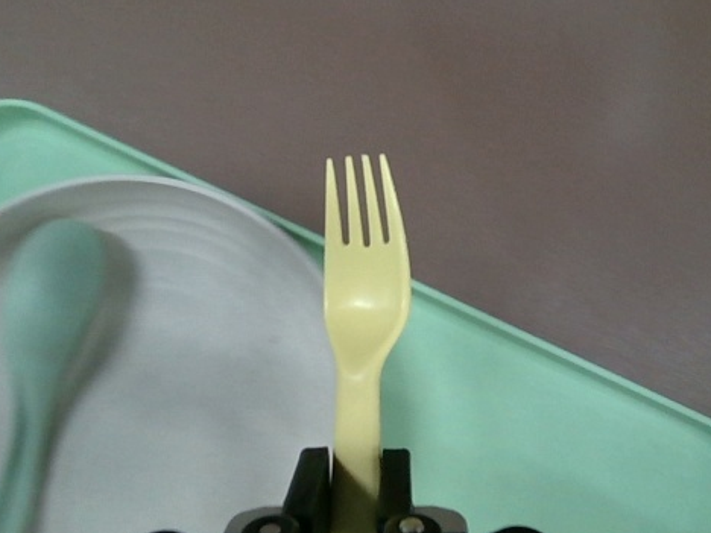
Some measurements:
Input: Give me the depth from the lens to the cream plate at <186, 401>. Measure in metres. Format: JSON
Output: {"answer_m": 0.248}
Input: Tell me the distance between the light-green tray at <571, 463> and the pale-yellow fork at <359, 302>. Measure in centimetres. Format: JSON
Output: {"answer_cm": 13.3}
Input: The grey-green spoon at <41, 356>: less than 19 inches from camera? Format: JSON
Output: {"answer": true}
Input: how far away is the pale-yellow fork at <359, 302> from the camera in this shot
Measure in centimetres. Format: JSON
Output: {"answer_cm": 17.1}
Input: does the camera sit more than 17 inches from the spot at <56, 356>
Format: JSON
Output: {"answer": false}
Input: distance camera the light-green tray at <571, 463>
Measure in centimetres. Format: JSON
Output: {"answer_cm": 23.9}
